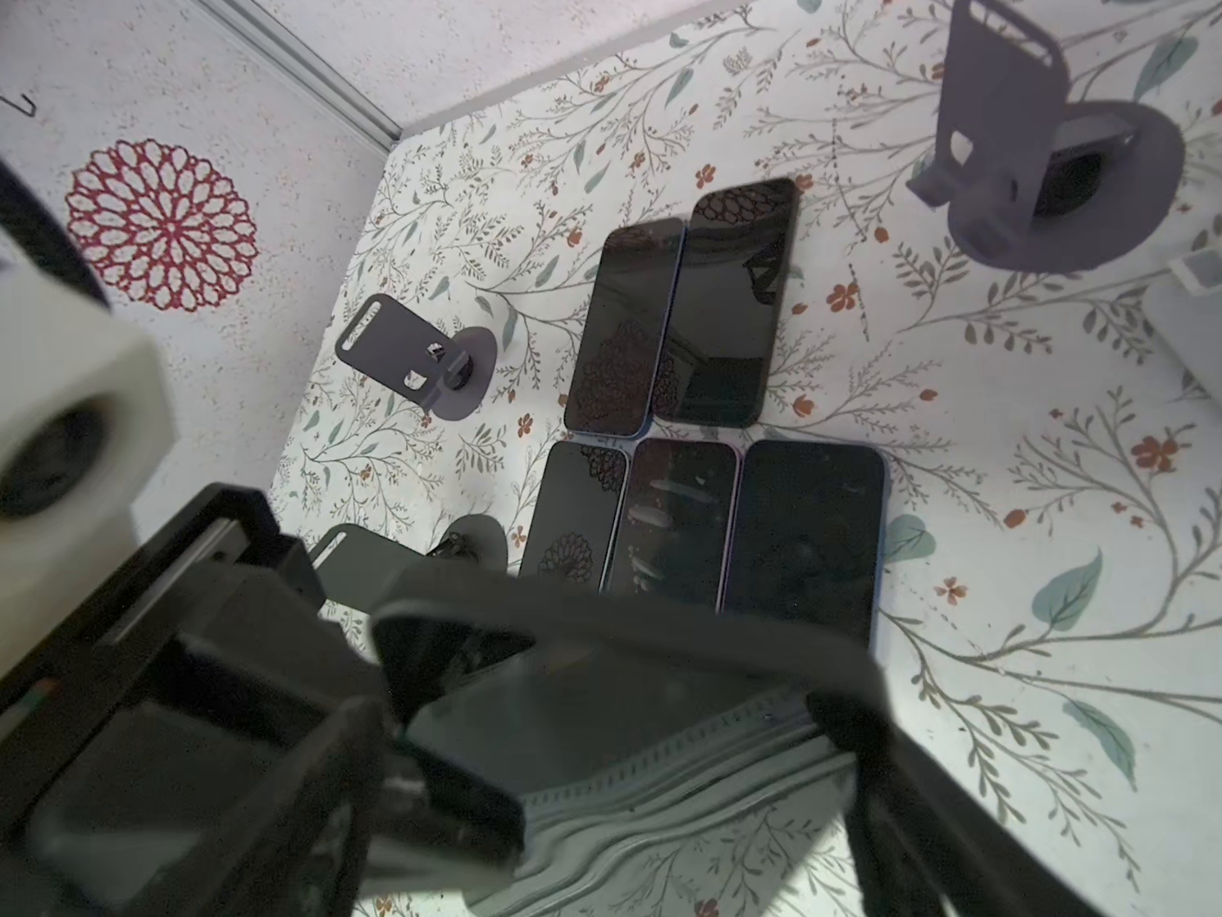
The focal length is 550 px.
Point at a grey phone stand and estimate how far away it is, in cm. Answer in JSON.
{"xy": [1077, 215], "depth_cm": 24.6}
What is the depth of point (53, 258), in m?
0.079
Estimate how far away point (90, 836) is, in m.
0.090
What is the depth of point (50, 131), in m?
0.538
